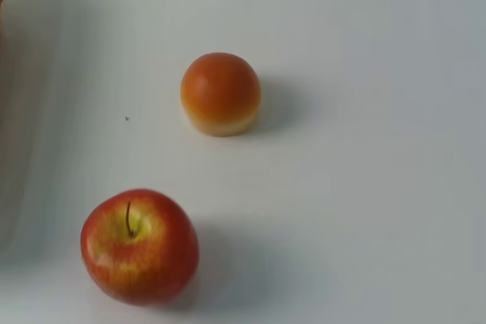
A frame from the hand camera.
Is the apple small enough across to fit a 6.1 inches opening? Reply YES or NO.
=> YES
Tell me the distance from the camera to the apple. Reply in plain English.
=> It's roughly 14.9 inches from the lens.
